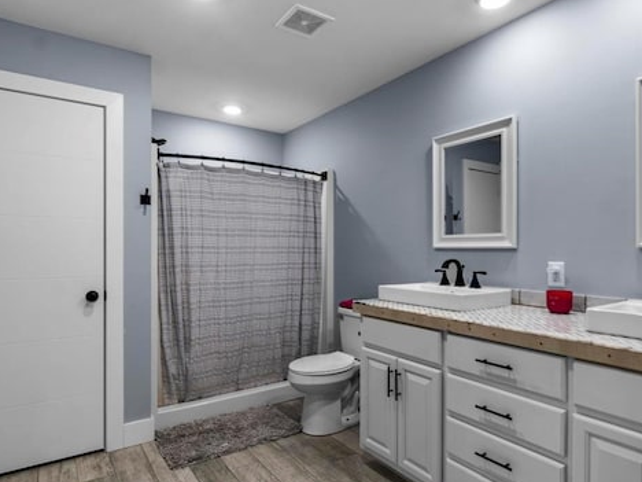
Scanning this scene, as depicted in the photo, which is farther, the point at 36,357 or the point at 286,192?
the point at 286,192

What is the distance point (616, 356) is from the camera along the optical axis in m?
1.21

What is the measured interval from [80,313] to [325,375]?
4.78 feet

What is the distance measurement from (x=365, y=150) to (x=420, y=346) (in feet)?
5.90

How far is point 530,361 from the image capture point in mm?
1453

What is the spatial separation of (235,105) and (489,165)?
2.19 m

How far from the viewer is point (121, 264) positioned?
2.52 m

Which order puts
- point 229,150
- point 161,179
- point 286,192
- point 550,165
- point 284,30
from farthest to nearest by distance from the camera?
point 229,150 > point 286,192 > point 161,179 > point 284,30 > point 550,165

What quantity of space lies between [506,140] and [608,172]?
544 millimetres

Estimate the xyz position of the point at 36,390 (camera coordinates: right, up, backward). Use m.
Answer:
(-1.53, -0.81, -2.31)

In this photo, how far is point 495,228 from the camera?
7.36ft

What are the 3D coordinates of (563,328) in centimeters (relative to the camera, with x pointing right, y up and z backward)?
(88, -32, -148)

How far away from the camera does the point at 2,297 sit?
223 cm

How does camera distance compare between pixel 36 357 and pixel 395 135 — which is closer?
pixel 36 357

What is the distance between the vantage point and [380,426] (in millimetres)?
2101

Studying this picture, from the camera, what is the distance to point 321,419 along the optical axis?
103 inches

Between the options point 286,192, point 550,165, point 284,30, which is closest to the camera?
point 550,165

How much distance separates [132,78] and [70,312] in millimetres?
1426

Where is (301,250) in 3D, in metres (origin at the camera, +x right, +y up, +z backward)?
(-0.16, -0.08, -3.42)

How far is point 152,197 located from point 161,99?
3.86 feet

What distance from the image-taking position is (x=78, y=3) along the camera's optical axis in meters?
2.12

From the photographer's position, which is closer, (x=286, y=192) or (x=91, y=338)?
(x=91, y=338)

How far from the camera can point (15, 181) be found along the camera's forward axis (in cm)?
227
